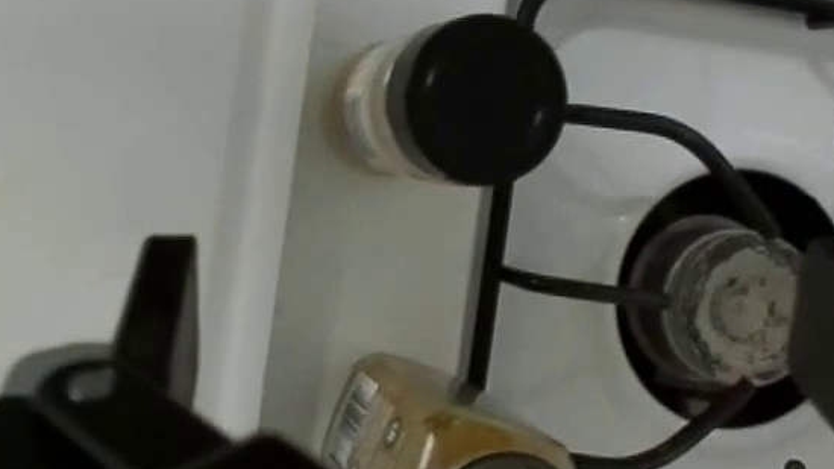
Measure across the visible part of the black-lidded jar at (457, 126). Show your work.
Actual size ≈ 4.4 cm
Edge pixels: (430, 25), (474, 187)
Apparent size = sqrt((474 - 430)^2 + (187 - 25)^2) = 168 px
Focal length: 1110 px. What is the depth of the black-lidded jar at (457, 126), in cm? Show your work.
Distance = focal length * actual size / apparent size = 1110 * 4.4 / 168 = 29.1 cm
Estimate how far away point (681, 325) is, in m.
0.432
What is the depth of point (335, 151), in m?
0.386
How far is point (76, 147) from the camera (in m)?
0.338
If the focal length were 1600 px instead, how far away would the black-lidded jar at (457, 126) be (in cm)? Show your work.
Distance = focal length * actual size / apparent size = 1600 * 4.4 / 168 = 41.9 cm
